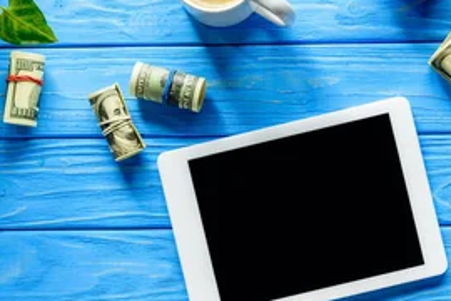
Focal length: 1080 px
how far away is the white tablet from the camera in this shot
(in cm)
100.9

